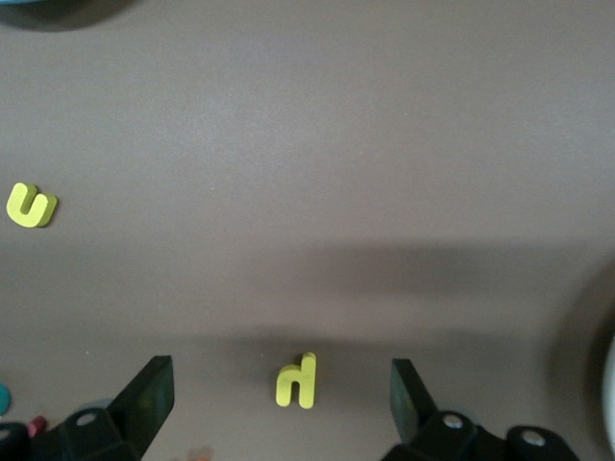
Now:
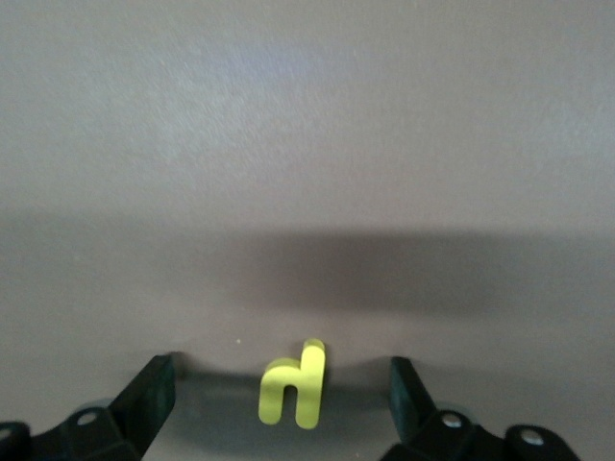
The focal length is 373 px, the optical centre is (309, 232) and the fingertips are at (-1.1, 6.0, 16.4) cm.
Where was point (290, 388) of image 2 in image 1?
[295, 383]
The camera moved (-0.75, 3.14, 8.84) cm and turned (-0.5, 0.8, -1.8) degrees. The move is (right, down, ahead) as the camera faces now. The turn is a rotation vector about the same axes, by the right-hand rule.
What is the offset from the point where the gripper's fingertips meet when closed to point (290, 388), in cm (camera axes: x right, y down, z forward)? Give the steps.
In image 1: (295, 383)
Lens distortion: small
With the camera's turn undone = (295, 383) rotated by (0.5, -0.8, 1.8) degrees = (285, 379)
Parallax in y = 379 − 388 = -9 px, too small to triangulate
Depth ≈ 14.8 cm
Right of the camera = (x − centre x) × depth ÷ focal length = (290 − 309) × 14.8 ÷ 373 = -0.8 cm
Down from the camera = (y − centre y) × depth ÷ focal length = (388 − 232) × 14.8 ÷ 373 = 6.2 cm
Offset = (right, down, depth) − fingertips = (-0.8, 6.2, 14.8) − (-1.1, 6.0, 16.4) = (0.3, 0.2, -1.6) cm
Would the fingertips close on that exact spot? yes
